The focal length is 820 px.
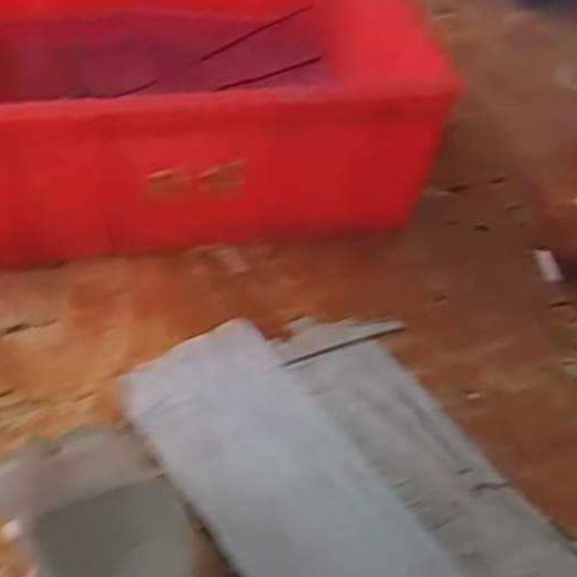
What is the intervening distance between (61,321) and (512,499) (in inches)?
13.97

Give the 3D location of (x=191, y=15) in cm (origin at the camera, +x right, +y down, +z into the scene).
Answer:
(-9.9, -27.3, 85.9)

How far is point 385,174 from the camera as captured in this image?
0.66 metres

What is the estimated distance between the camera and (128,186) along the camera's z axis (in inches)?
25.09

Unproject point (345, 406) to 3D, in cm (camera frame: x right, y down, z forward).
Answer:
(4.2, 8.8, 60.7)

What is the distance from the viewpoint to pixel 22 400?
22.57 inches

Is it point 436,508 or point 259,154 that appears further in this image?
point 259,154

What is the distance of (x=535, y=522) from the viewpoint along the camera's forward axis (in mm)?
566

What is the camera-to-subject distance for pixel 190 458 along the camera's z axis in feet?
1.80

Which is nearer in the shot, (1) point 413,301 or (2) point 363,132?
(2) point 363,132

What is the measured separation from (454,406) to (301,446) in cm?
12.8

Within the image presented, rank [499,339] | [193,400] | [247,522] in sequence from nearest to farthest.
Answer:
[247,522] < [193,400] < [499,339]

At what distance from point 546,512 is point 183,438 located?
0.847 feet

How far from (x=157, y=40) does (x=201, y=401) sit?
1.478 ft

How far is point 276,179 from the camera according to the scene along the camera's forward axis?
0.65 metres

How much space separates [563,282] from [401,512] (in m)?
0.28

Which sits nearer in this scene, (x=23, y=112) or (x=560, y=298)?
(x=23, y=112)

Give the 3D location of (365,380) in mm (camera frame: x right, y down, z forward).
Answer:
(57, 69, 618)

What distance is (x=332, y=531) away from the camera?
0.53 metres

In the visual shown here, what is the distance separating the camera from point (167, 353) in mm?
620

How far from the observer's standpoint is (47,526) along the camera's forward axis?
1.276 ft

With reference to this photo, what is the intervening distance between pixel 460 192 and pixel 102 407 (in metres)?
0.41

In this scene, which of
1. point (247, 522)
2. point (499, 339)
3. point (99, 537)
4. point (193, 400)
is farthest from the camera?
point (499, 339)
